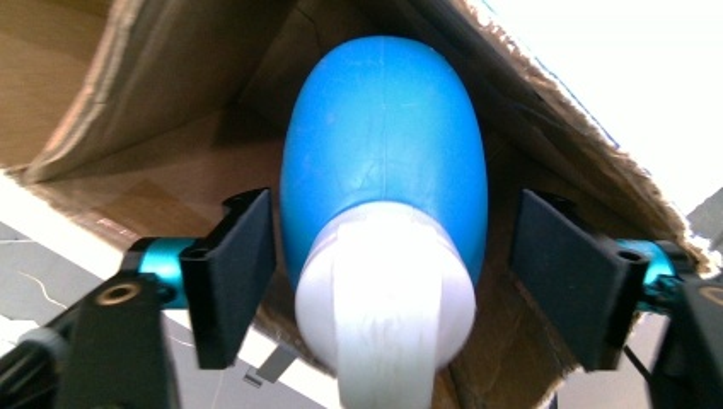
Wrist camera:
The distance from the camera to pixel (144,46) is 0.09m.
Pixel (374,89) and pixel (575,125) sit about 0.05m from each other.
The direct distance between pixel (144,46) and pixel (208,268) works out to 0.06m.
